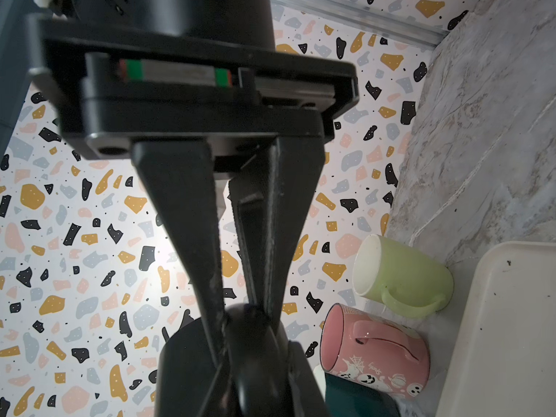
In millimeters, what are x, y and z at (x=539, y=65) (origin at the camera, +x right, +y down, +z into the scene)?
(295, -152, 297)

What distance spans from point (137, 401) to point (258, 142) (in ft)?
2.30

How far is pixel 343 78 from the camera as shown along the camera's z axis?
0.303 ft

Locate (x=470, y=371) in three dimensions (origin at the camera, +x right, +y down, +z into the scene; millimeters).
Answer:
(196, 156, 252)

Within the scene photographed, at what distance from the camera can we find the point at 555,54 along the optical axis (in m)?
0.28

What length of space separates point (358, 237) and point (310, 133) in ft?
1.79

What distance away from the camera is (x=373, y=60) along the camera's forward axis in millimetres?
631

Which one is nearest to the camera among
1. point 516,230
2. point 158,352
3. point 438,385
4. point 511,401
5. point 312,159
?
point 312,159

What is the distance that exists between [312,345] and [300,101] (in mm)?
582

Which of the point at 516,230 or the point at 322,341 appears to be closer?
the point at 516,230

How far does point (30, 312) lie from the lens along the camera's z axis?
54.9 centimetres

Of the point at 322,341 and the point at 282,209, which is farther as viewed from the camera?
the point at 322,341

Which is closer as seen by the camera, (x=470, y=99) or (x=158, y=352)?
(x=470, y=99)

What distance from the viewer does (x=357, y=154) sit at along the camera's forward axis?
60.8cm

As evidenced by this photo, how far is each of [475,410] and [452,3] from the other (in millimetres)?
688

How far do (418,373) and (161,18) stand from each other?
390 millimetres

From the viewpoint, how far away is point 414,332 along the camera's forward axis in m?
0.33

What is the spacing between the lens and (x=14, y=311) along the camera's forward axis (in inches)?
21.56

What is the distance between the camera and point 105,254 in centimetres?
57.2

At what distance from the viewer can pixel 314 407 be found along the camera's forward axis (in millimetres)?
60

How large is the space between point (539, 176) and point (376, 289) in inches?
7.48

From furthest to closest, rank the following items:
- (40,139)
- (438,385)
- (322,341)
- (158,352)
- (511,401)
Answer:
(40,139)
(158,352)
(322,341)
(438,385)
(511,401)

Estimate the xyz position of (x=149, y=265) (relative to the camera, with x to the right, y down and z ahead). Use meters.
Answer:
(-0.310, 0.129, 0.571)
